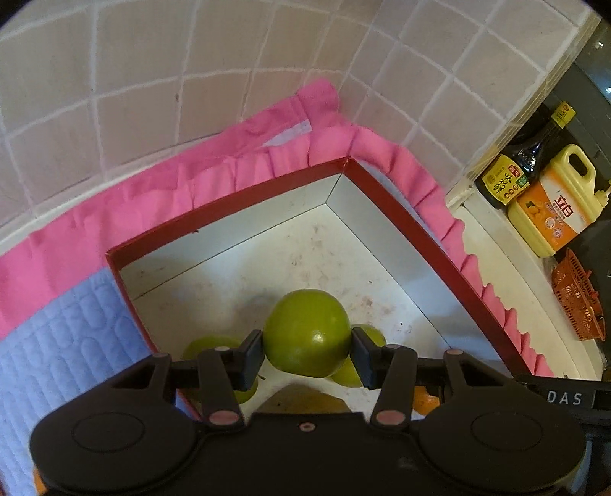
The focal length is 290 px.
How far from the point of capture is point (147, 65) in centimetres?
14.4

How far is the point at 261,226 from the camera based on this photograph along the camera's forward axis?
24.2 cm

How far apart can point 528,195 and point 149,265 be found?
0.59 m

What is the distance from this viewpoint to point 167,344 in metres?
0.18

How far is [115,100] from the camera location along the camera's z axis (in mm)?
148

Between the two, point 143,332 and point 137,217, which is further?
point 137,217

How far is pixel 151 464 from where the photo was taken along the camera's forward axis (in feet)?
0.13

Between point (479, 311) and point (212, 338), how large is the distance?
218 millimetres

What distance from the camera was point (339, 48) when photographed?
25.5 cm

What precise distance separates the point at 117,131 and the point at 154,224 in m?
0.09

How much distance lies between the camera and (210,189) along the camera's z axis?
9.26 inches

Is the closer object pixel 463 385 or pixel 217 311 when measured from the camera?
pixel 463 385

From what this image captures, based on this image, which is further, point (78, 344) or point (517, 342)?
point (517, 342)

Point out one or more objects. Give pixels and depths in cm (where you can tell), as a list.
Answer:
- pink frill (214, 168): 23.6 cm
- soy sauce bottle (523, 164): 37.9 cm
- red-rimmed white box (386, 198): 24.4 cm
- green apple (307, 332): 12.6 cm
- blue quilted mat (54, 343)
- yellow jug (554, 206)

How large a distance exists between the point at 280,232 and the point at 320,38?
21.2 centimetres

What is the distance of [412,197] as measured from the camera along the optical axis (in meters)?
0.29

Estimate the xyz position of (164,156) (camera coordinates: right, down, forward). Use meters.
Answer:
(-0.133, -0.101, 0.229)

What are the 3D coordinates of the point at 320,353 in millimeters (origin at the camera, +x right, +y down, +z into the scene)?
(6, 41, 125)
